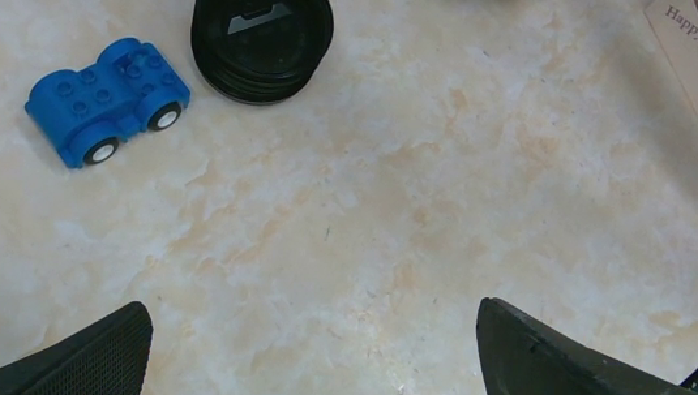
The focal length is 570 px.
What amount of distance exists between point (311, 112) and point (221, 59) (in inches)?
3.29

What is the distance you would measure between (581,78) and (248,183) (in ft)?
1.043

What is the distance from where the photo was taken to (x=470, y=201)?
43.9 cm

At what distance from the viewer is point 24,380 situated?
0.085 metres

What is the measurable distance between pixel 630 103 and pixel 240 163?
1.173 ft

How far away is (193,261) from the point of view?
36.0 cm

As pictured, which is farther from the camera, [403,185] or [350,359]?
[403,185]

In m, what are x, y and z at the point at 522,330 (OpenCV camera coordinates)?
(0.036, 0.028, 0.119)

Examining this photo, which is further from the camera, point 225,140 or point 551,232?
point 551,232

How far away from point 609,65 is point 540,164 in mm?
140

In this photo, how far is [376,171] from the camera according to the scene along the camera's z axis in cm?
42.4

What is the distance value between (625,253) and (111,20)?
43.5cm

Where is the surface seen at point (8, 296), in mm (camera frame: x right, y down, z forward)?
(-204, 59, 319)

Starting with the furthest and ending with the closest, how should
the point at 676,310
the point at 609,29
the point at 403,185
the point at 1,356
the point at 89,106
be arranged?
the point at 609,29 → the point at 676,310 → the point at 403,185 → the point at 89,106 → the point at 1,356

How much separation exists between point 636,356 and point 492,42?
28.1cm

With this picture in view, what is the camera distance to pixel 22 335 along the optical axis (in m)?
0.314

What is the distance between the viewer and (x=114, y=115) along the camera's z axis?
1.153 ft

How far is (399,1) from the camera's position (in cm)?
49.3

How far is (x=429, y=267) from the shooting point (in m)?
0.408

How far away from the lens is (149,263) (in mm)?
351

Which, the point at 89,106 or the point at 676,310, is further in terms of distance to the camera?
the point at 676,310

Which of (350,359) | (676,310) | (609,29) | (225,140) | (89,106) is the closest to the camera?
(89,106)

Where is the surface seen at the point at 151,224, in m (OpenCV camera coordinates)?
(-0.129, 0.018, 0.361)
